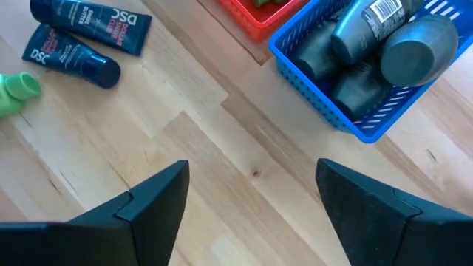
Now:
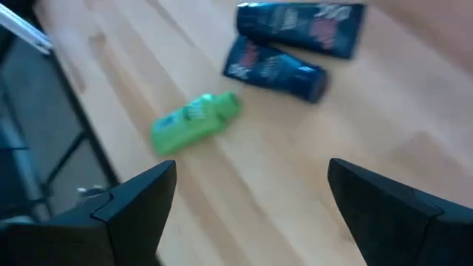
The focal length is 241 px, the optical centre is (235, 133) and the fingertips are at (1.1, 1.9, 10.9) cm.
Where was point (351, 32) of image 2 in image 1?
[139, 36]
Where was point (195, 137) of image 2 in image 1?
out of view
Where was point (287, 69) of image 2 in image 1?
[80, 55]
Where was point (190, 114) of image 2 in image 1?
out of view
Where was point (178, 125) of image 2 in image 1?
out of view
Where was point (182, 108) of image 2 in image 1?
out of view
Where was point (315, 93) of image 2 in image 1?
[105, 79]
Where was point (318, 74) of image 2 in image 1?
[109, 63]
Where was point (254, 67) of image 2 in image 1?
[54, 53]
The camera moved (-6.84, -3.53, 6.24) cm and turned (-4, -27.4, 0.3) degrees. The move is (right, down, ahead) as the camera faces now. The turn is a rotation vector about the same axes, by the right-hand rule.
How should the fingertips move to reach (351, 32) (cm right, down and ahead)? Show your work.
Match in image 1: (139, 36)
Lens distortion: small
Without the rotation = (139, 36) rotated by (4, 27.4, -0.3) degrees = (258, 23)
Shift in x = 258 - 351 = -93 px
Pixels from centre = 258 - 235 = 23 px
Depth = (focal length · move right - pixels from centre · move ahead) / shift = (241 · (-6.84) - 23 · 6.24) / (-93) = (-1648.44 - 143.52) / (-93) = -1791.96 / (-93) = 19.3 cm
Right of the camera = (x - centre x) · depth / focal length = (351 - 235) · 19.3 / 241 = 9.3 cm
Down from the camera = (y - centre y) · depth / focal length = (32 - 133) · 19.3 / 241 = -8.1 cm
From the fingertips = (right, down, depth) - fingertips = (9.3, -8.1, 19.3) - (1.1, 1.9, 10.9) = (8.2, -10.0, 8.4) cm
If I closed now, would that point be between the fingertips? no
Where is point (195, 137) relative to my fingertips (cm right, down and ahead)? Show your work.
Match in image 1: out of view, so can't triangulate
Estimated depth ≈ 23.1 cm
Right of the camera = (x - centre x) · depth / focal length = (195 - 235) · 23.1 / 241 = -3.8 cm
Down from the camera = (y - centre y) · depth / focal length = (137 - 133) · 23.1 / 241 = 0.4 cm
From the fingertips = (right, down, depth) - fingertips = (-3.8, 0.4, 23.1) - (1.1, 1.9, 10.9) = (-4.9, -1.5, 12.2) cm
If I closed now, would that point be between the fingertips? no
